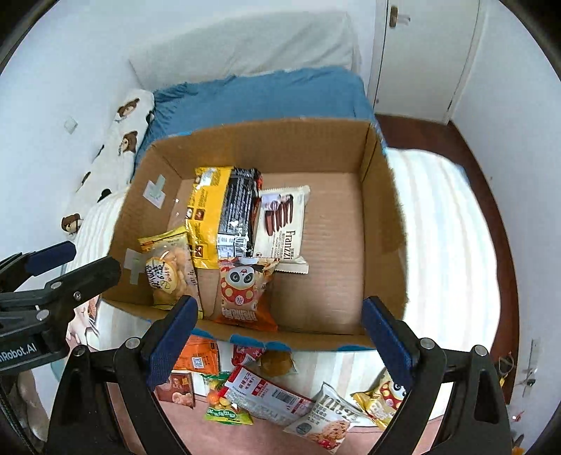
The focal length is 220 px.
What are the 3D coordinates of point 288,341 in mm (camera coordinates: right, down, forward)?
(8, 90, 172)

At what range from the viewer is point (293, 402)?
0.224 meters

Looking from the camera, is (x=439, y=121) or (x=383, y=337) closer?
(x=383, y=337)

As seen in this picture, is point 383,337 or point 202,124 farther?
point 202,124

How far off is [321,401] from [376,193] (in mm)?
273

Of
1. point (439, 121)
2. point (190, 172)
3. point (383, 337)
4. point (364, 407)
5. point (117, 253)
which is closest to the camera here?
point (383, 337)

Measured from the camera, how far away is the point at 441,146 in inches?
51.85

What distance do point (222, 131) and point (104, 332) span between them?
408 mm

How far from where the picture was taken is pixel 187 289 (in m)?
0.271

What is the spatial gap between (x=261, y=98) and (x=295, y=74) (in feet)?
1.105

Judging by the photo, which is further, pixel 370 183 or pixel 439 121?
pixel 439 121

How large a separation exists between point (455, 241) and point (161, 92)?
1.786 m

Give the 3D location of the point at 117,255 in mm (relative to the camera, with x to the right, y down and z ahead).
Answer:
(-222, 24, 237)

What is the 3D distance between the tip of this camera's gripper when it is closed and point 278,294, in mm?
150

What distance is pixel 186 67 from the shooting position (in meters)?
1.051

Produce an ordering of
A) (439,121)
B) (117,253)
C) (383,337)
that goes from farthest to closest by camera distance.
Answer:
(439,121) → (117,253) → (383,337)

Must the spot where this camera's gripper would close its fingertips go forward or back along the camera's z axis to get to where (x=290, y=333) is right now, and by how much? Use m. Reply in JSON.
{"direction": "forward", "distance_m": 0.105}

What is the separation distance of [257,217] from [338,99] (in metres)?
0.946

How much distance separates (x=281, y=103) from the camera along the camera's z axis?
942 mm

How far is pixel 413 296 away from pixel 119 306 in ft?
1.214

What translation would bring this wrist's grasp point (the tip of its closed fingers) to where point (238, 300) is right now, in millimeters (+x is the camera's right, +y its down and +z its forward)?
(-48, 36, 111)

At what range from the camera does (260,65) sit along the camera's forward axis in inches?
43.21

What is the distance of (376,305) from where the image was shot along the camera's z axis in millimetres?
94

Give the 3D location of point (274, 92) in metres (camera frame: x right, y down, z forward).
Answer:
(-0.020, -0.803, 0.994)

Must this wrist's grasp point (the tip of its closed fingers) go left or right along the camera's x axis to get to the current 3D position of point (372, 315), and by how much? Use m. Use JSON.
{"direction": "right", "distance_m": 0.045}

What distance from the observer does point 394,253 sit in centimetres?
18.4

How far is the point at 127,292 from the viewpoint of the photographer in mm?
249
